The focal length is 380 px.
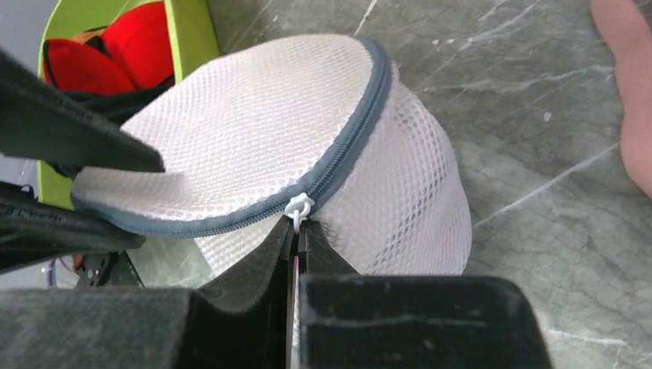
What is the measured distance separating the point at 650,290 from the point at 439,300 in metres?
0.22

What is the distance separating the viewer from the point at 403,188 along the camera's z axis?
159mm

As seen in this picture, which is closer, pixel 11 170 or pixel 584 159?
pixel 584 159

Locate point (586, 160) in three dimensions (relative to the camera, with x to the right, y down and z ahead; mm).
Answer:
(143, -13, 211)

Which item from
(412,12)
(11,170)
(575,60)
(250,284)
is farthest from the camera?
(11,170)

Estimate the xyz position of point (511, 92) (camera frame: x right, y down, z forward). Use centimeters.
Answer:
(11.6, -5.7, 23.7)

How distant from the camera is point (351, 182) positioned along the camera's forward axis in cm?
14.4

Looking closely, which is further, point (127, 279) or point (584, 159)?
point (127, 279)

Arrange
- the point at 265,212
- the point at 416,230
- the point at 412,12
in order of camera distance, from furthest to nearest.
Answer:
the point at 412,12
the point at 416,230
the point at 265,212

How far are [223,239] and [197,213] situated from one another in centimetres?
1.4

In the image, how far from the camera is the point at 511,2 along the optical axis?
24.6cm

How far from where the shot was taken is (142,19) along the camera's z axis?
40.8 centimetres

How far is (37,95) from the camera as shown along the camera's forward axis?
0.432 feet

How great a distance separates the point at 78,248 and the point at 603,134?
0.26 metres

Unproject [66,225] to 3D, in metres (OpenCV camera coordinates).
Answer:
(-0.091, 0.014, 0.129)

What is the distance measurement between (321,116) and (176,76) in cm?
20.1

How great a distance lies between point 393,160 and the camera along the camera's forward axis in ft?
0.52

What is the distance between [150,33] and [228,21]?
8.5cm

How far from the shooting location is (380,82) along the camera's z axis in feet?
0.53

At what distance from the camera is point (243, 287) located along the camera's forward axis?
0.08 metres

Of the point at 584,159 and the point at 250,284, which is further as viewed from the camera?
the point at 584,159

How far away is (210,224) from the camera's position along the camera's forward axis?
0.14 m

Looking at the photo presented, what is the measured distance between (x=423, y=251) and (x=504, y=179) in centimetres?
9.5
